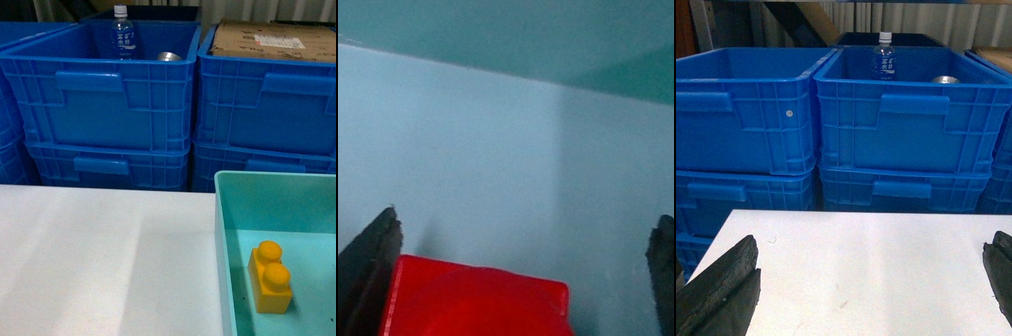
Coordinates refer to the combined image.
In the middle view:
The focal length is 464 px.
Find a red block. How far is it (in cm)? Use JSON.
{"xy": [476, 322], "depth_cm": 7.1}
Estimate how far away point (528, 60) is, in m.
0.128
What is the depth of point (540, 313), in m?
0.074
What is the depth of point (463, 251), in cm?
11.5
